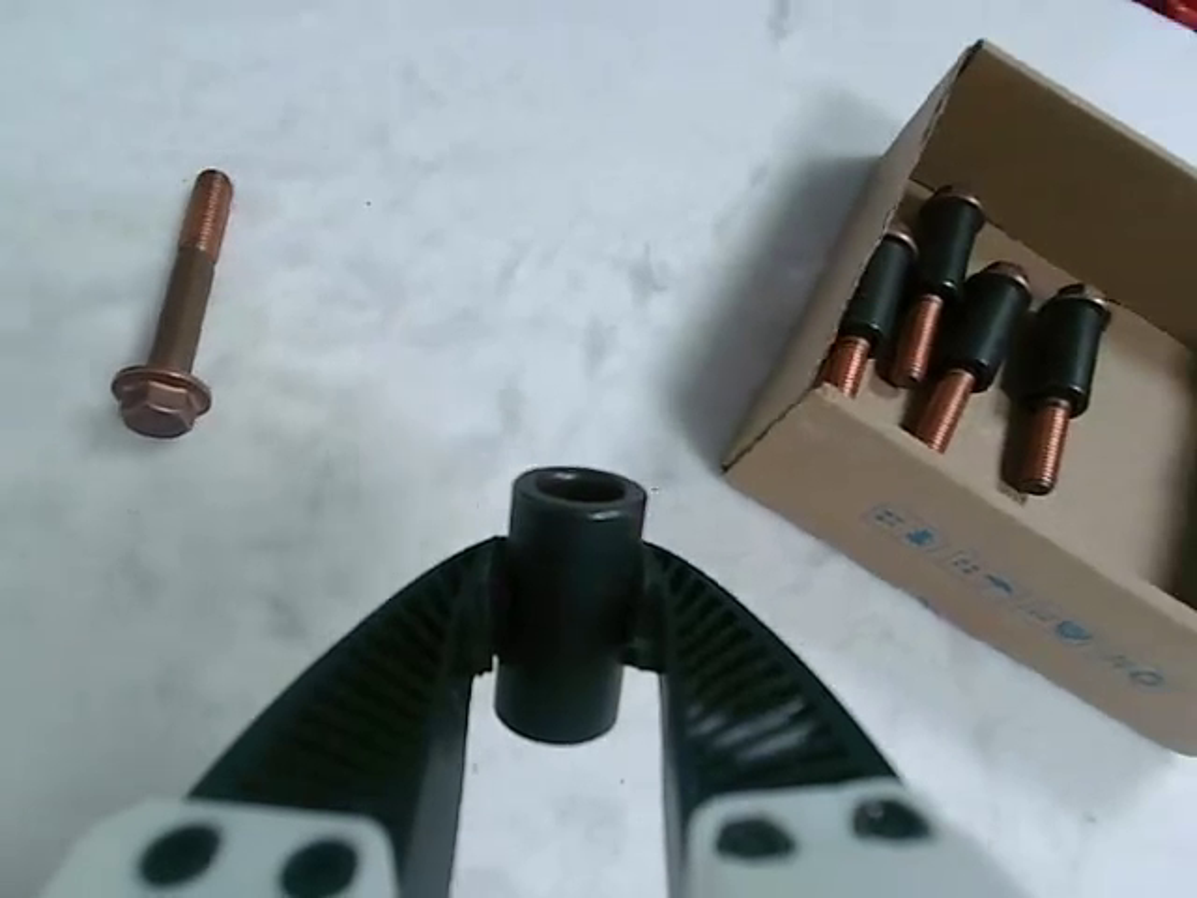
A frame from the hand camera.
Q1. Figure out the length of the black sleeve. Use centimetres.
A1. 4.2

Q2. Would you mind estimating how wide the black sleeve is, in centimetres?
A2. 2.1

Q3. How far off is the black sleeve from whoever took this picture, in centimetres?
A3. 12.4

